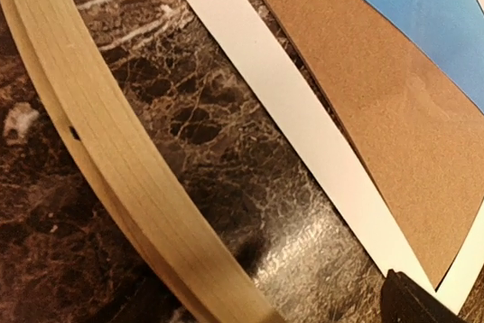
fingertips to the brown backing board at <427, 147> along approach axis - 9.6 cm.
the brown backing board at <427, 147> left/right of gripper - Right.
